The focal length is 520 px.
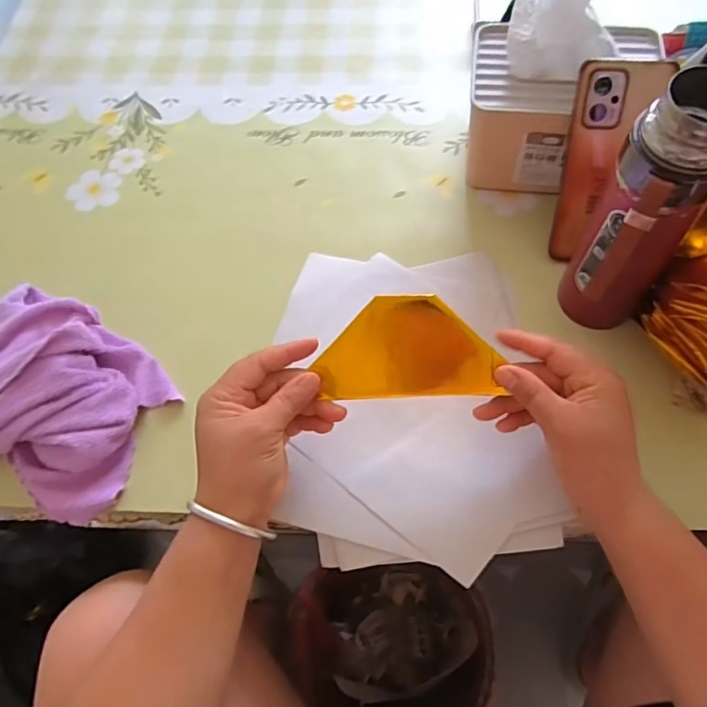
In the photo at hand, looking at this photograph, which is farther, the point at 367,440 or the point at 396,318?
the point at 367,440

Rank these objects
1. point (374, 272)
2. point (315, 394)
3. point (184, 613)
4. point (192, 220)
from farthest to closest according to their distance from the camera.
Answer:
point (192, 220) > point (374, 272) > point (315, 394) > point (184, 613)

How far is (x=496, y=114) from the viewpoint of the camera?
1.445 ft

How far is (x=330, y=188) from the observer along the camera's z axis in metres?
0.549

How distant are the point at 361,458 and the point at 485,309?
173 mm

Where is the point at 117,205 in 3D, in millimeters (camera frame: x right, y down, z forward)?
(-241, -153, 570)

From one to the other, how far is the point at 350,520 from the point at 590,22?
43.9 centimetres

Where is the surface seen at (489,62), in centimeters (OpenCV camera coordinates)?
(12.4, -25.9, 45.4)

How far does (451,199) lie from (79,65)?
1.605 feet

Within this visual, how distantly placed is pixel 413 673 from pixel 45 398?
542 millimetres

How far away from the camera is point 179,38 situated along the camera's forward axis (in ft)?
2.180

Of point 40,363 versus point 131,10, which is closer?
point 40,363

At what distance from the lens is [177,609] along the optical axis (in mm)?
331

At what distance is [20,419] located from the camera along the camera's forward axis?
1.423 feet

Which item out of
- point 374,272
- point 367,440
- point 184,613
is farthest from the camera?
point 374,272

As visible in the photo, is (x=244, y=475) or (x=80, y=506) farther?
(x=80, y=506)

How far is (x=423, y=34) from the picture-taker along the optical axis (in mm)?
618

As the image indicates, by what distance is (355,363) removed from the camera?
1.260 feet

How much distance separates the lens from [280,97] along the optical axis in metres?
0.604

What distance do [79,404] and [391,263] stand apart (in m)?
0.287

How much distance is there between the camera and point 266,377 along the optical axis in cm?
38.7

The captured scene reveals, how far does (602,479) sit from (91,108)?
66.7cm

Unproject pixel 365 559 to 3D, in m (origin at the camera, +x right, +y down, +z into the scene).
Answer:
(0.012, 0.160, 0.400)
